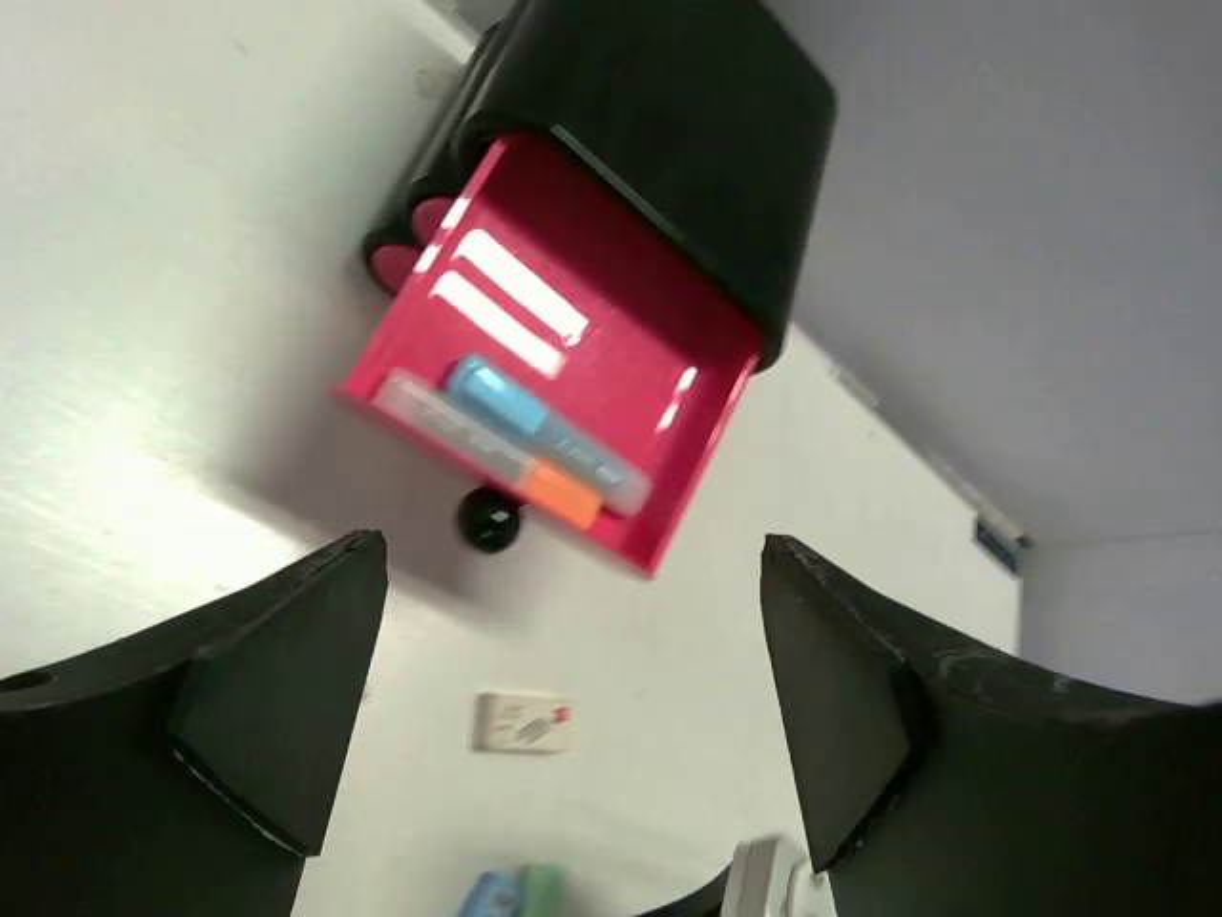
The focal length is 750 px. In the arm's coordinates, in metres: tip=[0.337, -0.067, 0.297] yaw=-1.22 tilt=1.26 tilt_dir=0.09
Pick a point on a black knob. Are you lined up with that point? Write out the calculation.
Black knob: pixel (489, 516)
Spot straight below the gripper: (221, 626)
Error right in the picture ≈ 0.075 m
Error up in the picture ≈ 0.044 m
Picture right, in the arm's axes = (cos(yaw), sin(yaw)) = (cos(-1.22), sin(-1.22)) = (0.344, -0.939)
Picture up, in the arm's axes = (-sin(yaw), cos(yaw)) = (0.939, 0.344)
Move = error right × picture right + error up × picture up = 0.075 × (0.344, -0.939) + 0.044 × (0.939, 0.344) = (0.067, -0.055) m
New position = tip + move = (0.337, -0.067) + (0.067, -0.055) = (0.404, -0.122) m
Distance to move = √(0.067² + (-0.055)²) = 0.087 m
Lined up (within 0.02 m)? 0.087 ≥ 0.02, so no
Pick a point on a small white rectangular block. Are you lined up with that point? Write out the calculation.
Small white rectangular block: pixel (527, 725)
Spot straight below the gripper: (221, 626)
Error right in the picture ≈ 0.169 m
Error up in the picture ≈ -0.049 m
Picture right, in the arm's axes = (cos(yaw), sin(yaw)) = (cos(-1.22), sin(-1.22)) = (0.344, -0.939)
Picture up, in the arm's axes = (-sin(yaw), cos(yaw)) = (0.939, 0.344)
Move = error right × picture right + error up × picture up = 0.169 × (0.344, -0.939) + (-0.049) × (0.939, 0.344) = (0.012, -0.176) m
New position = tip + move = (0.337, -0.067) + (0.012, -0.176) = (0.349, -0.243) m
Distance to move = √(0.012² + (-0.176)²) = 0.176 m
Lined up (within 0.02 m)? 0.176 ≥ 0.02, so no
